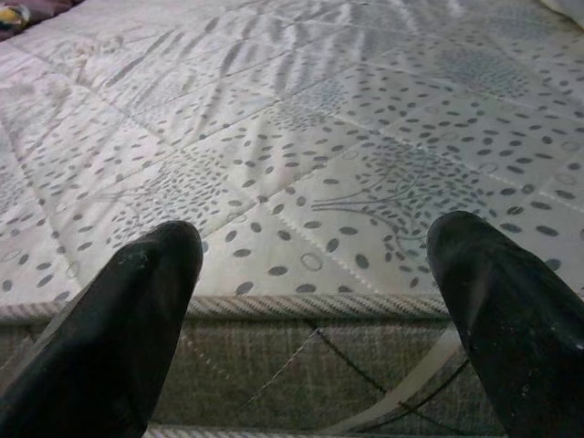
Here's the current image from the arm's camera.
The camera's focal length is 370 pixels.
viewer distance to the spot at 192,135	29.6 centimeters
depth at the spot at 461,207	18.9 centimeters
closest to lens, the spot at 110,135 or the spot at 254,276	the spot at 254,276
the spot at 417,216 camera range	18.8 centimeters
